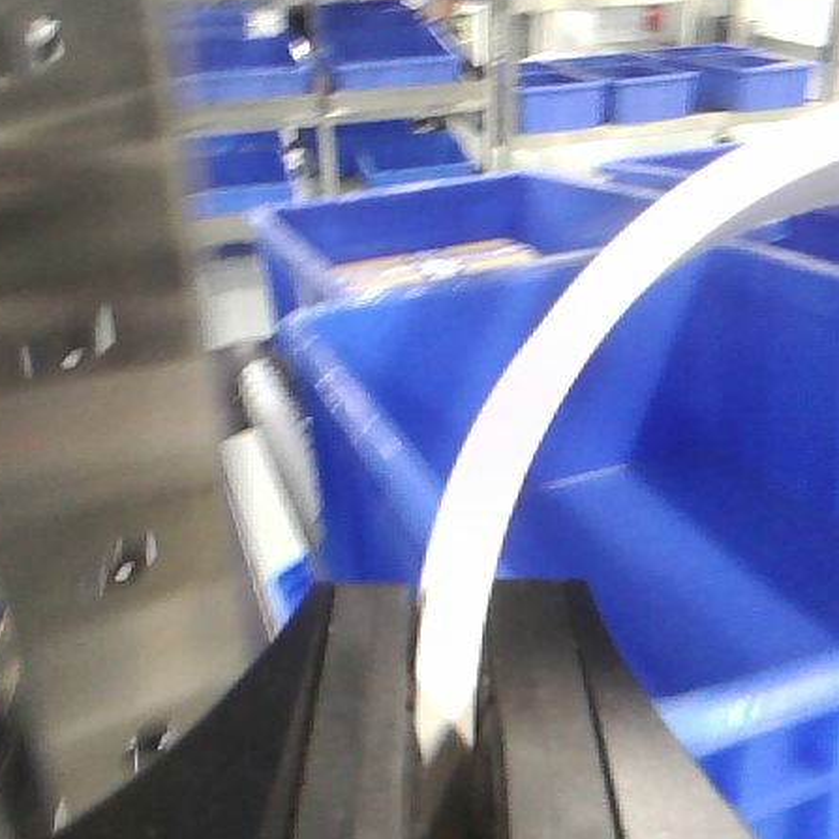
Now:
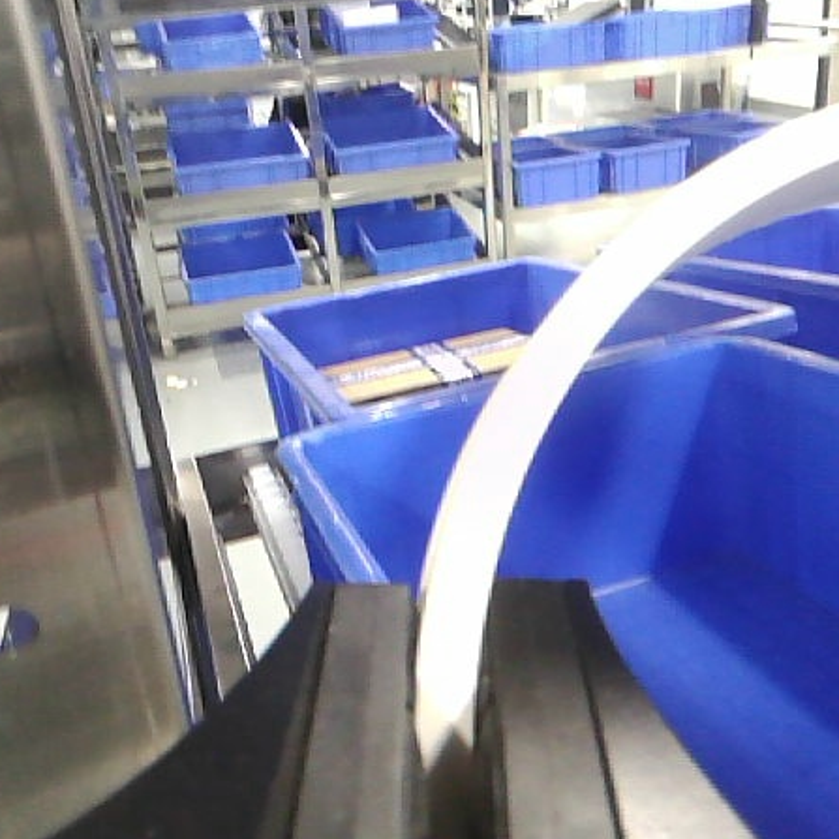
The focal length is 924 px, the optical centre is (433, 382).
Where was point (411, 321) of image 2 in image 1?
[411, 228]
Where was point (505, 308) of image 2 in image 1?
[504, 219]
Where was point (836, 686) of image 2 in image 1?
[793, 561]
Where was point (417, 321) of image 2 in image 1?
[416, 228]
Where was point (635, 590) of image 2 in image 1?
[611, 476]
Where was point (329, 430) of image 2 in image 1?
[331, 307]
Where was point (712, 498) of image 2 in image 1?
[691, 395]
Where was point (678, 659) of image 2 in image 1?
[649, 536]
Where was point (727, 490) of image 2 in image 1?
[706, 388]
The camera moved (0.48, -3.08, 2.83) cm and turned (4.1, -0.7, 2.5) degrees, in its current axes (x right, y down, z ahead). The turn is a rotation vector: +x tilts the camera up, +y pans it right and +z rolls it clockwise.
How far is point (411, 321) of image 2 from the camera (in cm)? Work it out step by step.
Same point in image 1: (411, 228)
Lens distortion: small
Without the rotation = (411, 228) rotated by (-4.1, 0.7, -2.5) degrees = (417, 296)
Shift in y = 296 - 321 = -25 px
Pixels from centre = 296 - 382 = -86 px
Depth = (focal length * move down - pixels from centre * move ahead) / shift = (924 * (-3.08) - (-86) * 2.83) / (-25) = (-2845.92 - (-243.38)) / (-25) = -2602.54 / (-25) = 104.1 cm
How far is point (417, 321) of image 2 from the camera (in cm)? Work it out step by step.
Same point in image 1: (416, 228)
Lens distortion: small
Without the rotation = (416, 228) rotated by (-4.1, 0.7, -2.5) degrees = (422, 296)
Shift in y = 296 - 321 = -25 px
Pixels from centre = 296 - 382 = -86 px
Depth = (focal length * move down - pixels from centre * move ahead) / shift = (924 * (-3.08) - (-86) * 2.83) / (-25) = (-2845.92 - (-243.38)) / (-25) = -2602.54 / (-25) = 104.1 cm
